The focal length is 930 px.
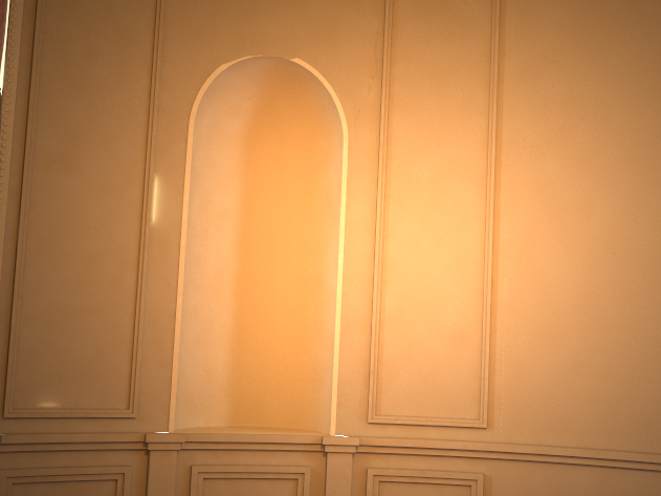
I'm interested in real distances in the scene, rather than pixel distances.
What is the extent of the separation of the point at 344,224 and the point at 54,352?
5.87 ft

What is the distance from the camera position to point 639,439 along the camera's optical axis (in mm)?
5114

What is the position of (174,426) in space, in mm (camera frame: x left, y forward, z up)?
(897, 5417, -1028)

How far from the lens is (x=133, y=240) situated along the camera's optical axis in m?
5.33

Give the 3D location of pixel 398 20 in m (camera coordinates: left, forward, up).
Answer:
(-0.42, 5.76, 1.41)

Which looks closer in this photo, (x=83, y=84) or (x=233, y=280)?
(x=83, y=84)

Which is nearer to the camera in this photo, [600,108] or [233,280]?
[600,108]

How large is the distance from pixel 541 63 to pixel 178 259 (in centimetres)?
246

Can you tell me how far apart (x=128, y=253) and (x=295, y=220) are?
116 cm

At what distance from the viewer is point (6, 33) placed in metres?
5.15

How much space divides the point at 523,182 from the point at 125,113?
2.35 meters

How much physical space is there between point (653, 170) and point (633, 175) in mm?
115

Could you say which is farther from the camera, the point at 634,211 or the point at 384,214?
the point at 384,214

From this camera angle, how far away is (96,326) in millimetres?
5202

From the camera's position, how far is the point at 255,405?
19.3 ft

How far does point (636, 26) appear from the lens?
5.40m

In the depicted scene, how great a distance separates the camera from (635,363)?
5171mm

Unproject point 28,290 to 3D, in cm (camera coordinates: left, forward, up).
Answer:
(160, 504, -23)

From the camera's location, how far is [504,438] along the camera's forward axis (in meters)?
5.38

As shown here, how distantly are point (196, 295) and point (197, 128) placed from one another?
101 centimetres

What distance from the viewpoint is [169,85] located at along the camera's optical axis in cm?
548
